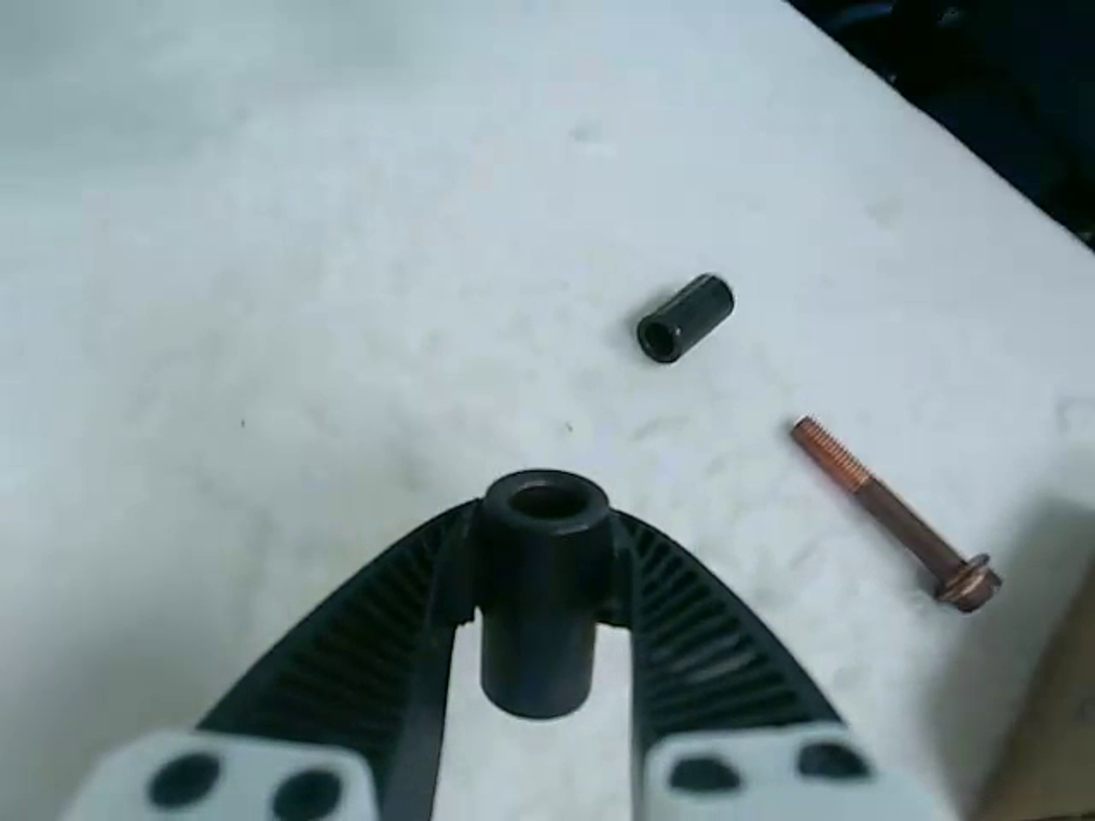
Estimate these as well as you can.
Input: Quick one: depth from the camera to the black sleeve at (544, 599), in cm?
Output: 12.1 centimeters
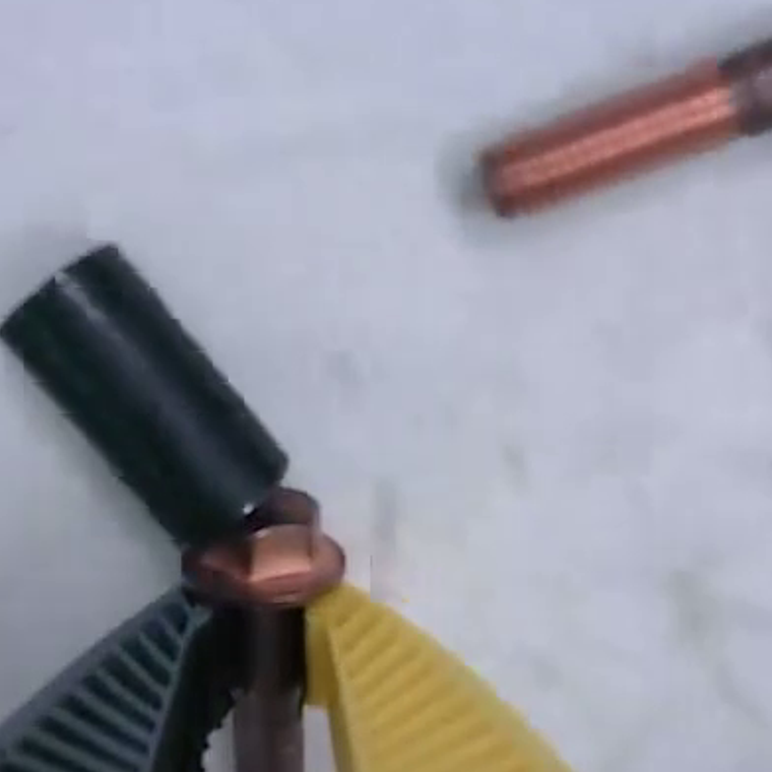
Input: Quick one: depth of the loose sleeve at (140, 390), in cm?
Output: 11.1 centimeters
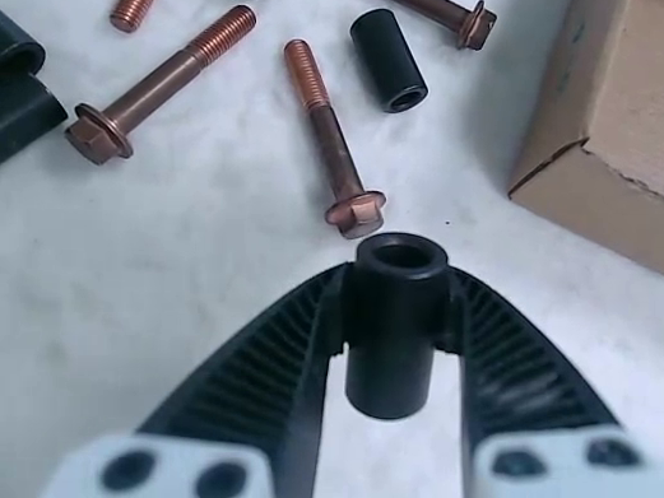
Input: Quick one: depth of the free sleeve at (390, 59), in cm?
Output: 20.3 centimeters
